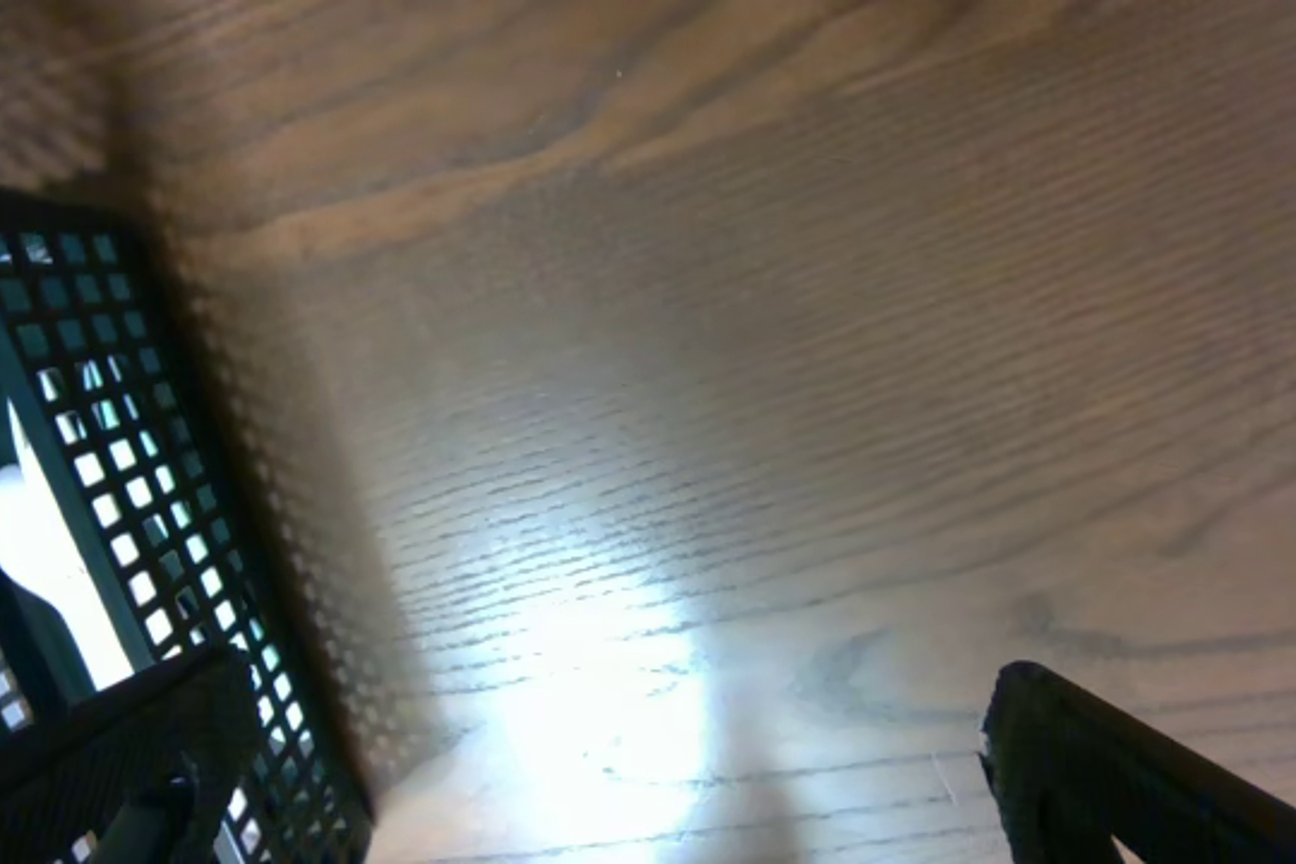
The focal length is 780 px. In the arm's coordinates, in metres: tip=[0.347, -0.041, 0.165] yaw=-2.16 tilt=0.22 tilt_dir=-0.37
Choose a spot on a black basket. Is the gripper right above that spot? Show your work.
Black basket: at (10, 313)
Where the gripper would land: (642, 420)
Error right in the image ≈ -0.157 m
Error up in the image ≈ 0.041 m
Image right, in the arm's axes = (cos(yaw), sin(yaw)) = (cos(-2.16), sin(-2.16)) = (-0.556, -0.831)
Image up, in the arm's axes = (-sin(yaw), cos(yaw)) = (0.831, -0.556)
Move = error right × image right + error up × image up = -0.157 × (-0.556, -0.831) + 0.041 × (0.831, -0.556) = (0.121, 0.108) m
New position = tip + move = (0.347, -0.041) + (0.121, 0.108) = (0.468, 0.067) m
Distance to move = √(0.121² + 0.108²) = 0.162 m
Lined up (within 0.02 m)? 0.162 ≥ 0.02, so no
